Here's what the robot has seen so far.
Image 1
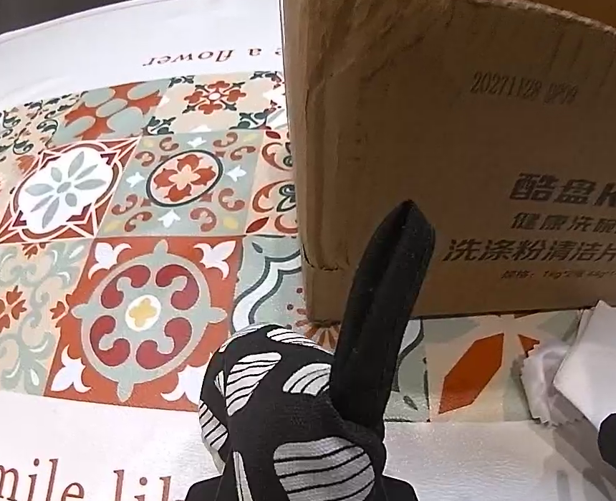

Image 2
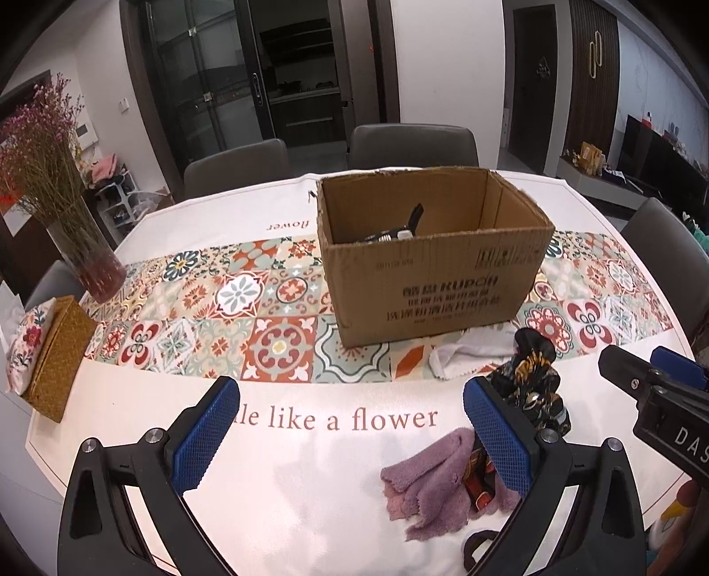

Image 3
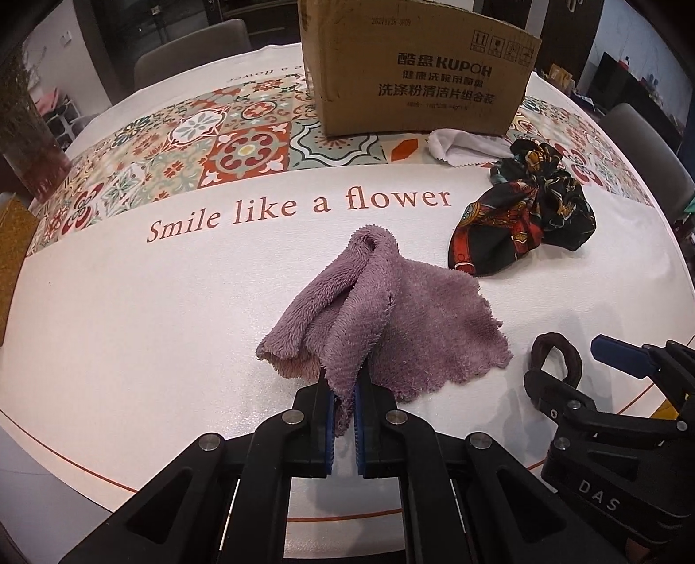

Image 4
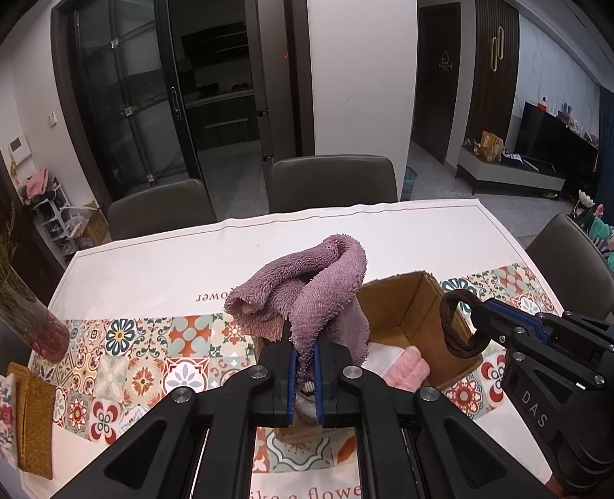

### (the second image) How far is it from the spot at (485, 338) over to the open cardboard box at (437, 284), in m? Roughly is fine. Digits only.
0.12

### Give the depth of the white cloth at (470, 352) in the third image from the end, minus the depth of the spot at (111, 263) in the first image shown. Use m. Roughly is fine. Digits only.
0.06

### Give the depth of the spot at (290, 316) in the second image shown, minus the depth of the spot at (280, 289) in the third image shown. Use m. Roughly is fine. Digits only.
0.19

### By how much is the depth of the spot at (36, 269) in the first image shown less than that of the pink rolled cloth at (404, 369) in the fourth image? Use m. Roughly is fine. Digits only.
0.05

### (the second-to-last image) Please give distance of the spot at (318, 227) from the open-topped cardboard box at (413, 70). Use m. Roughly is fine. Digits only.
0.17

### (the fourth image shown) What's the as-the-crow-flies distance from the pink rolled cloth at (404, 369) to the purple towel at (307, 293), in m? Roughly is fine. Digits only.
0.26

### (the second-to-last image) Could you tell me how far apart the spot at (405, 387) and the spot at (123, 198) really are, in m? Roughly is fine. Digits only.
0.36

